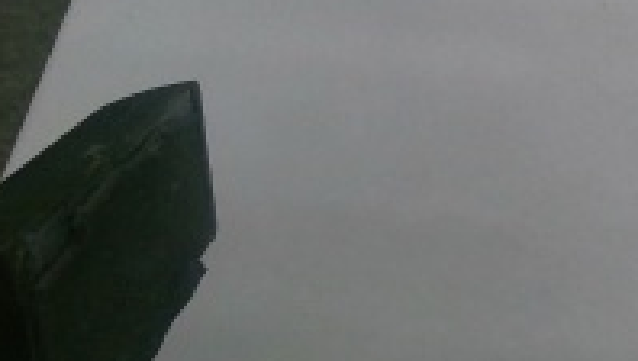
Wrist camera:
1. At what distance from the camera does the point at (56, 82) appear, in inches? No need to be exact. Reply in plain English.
The camera's distance to the point at (56, 82) comes out to 7 inches.
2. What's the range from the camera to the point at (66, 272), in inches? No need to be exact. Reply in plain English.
The point at (66, 272) is at a depth of 3 inches.
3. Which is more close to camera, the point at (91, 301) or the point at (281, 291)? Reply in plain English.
Between the point at (281, 291) and the point at (91, 301), the nearer to the camera turns out to be the point at (91, 301).
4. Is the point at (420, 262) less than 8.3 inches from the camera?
Yes.
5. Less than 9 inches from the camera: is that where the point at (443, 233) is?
Yes.
